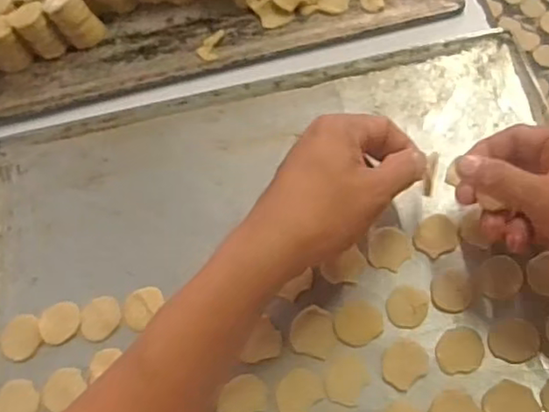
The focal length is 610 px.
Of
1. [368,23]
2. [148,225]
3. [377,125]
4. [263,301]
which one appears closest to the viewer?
[263,301]

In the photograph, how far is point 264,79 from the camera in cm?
51.8

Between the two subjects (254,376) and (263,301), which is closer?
(263,301)

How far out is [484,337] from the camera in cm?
39.5

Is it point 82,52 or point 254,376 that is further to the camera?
point 82,52

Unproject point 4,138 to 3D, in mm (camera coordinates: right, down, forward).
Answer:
(-224, -56, 542)

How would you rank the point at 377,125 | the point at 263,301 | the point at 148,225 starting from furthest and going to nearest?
the point at 148,225 > the point at 377,125 > the point at 263,301

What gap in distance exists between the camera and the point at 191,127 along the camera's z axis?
509 mm

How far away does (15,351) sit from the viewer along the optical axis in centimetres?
45.3

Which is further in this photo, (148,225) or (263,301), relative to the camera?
(148,225)

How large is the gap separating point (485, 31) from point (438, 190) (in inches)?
6.21

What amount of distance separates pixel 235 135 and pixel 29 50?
219 mm

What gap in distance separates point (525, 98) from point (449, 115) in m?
0.061

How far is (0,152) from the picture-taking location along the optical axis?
1.762ft

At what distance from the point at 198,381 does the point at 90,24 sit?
1.208ft

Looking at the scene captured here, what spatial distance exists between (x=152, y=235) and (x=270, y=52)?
0.188 meters

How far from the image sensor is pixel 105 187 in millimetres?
501

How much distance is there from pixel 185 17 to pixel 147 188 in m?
0.182

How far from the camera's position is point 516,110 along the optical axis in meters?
0.468

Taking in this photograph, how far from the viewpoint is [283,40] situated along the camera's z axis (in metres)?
0.540

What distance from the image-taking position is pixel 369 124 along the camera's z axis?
1.283ft

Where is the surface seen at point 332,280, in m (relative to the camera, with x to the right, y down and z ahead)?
(0.041, 0.052, 0.423)

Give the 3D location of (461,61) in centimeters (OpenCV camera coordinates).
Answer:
(15.5, -12.0, 49.6)
